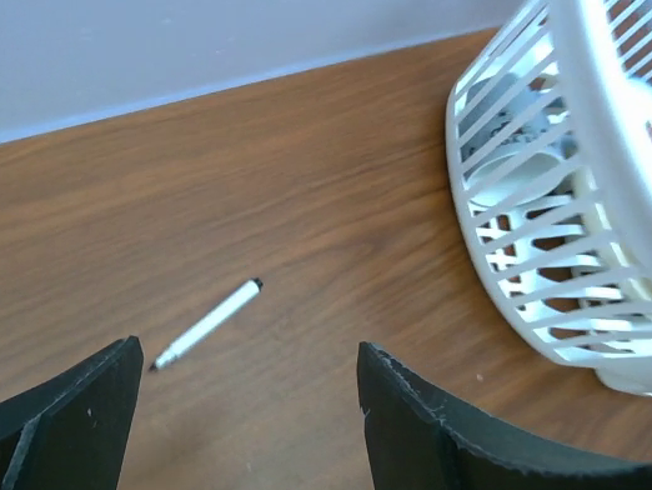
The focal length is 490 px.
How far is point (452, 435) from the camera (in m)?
0.080
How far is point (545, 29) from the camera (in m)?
0.289
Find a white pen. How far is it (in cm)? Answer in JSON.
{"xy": [222, 311], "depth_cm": 30.3}
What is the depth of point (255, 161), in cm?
34.6
